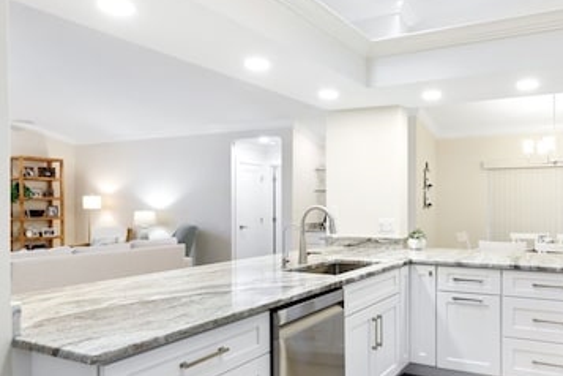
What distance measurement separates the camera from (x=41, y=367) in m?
1.45

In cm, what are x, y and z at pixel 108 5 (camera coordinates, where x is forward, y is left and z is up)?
(221, 74, 81)

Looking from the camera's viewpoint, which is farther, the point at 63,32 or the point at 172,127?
the point at 172,127

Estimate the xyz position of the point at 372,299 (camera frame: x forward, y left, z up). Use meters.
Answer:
(2.64, -0.58, -0.69)

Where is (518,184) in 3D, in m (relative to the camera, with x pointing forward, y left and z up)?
(5.84, -3.42, 0.06)

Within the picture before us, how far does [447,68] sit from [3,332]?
9.14ft

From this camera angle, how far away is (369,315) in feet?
8.48

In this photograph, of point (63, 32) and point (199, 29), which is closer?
point (199, 29)

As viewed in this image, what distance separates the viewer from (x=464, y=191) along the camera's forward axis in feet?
20.5

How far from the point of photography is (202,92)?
6.39m

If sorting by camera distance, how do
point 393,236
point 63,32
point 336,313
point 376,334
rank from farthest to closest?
point 63,32 → point 393,236 → point 376,334 → point 336,313

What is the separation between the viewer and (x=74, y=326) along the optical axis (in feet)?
5.19

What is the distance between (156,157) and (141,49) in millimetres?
3471

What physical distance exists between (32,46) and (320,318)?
5.30 metres

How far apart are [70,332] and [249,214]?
6.31m

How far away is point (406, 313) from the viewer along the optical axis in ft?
10.1

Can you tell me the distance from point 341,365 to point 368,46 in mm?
2247

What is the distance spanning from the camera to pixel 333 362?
7.11ft

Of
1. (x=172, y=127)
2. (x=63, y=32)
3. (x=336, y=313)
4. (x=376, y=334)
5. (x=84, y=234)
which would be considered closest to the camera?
(x=336, y=313)

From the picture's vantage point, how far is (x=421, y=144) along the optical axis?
224 inches

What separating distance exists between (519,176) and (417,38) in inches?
151

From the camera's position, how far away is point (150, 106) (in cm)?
721

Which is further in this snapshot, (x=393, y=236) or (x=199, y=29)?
(x=393, y=236)
